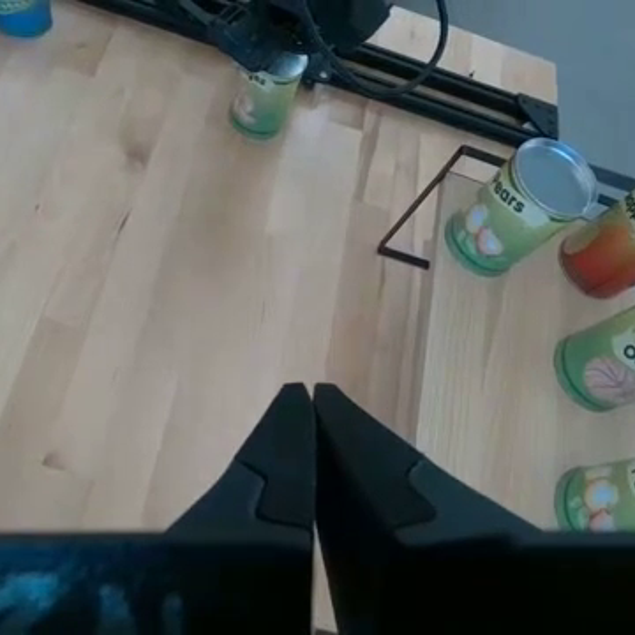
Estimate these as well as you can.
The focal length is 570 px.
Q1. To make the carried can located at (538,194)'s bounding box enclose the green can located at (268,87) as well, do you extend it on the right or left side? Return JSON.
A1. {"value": "left"}

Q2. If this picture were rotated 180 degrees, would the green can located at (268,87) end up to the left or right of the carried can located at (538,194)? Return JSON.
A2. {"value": "right"}

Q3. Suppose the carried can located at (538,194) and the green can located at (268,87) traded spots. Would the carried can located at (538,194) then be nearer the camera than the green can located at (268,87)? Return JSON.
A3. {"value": "no"}

